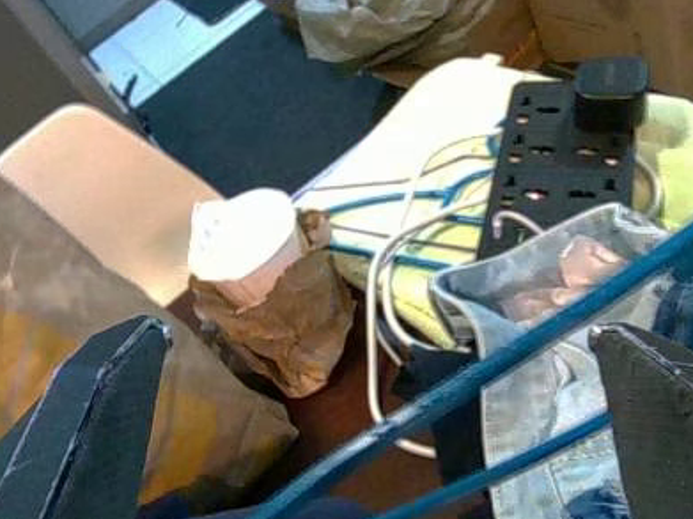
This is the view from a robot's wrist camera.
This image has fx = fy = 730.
- The surface at (474, 330) — depth? (Unit: centimetres) Leave out the unit.
= 39.7
- how far away is the black power strip @ (560, 149) from the camera in this shot
(Unit: centimetres) Leave out the unit.
= 50.0
- Out of the surface at (401, 7) and the surface at (525, 507), which is closer in?
= surface at (525, 507)
- Distance of the surface at (376, 202) from the lens? (Unit: centimetres) Leave out the unit.
= 60.9
- Depth estimate for the surface at (509, 406), please. (Unit: centimetres) Leave out the unit.
= 36.8
- How far does the surface at (218, 303) lie from the point of view of this shot? (Unit: centimetres) Leave out the unit.
= 50.5
